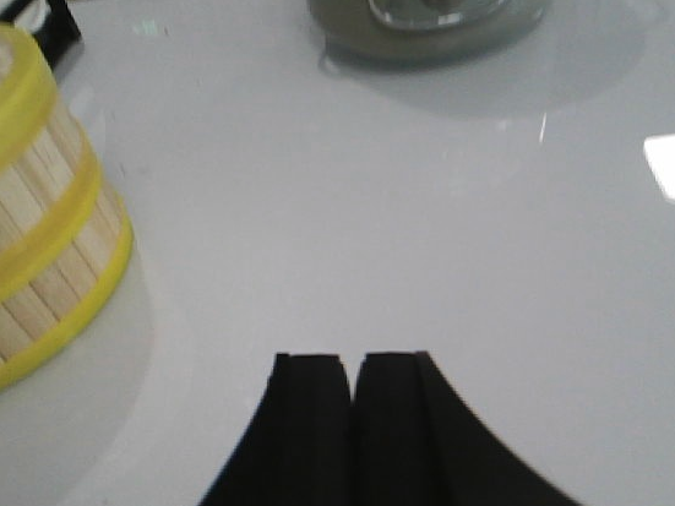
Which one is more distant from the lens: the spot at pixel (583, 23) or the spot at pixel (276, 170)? The spot at pixel (583, 23).
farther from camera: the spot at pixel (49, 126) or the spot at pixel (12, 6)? The spot at pixel (12, 6).
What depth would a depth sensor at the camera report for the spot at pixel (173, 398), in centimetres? 35.0 centimeters.
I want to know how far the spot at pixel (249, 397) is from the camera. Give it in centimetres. 34.0 centimeters.
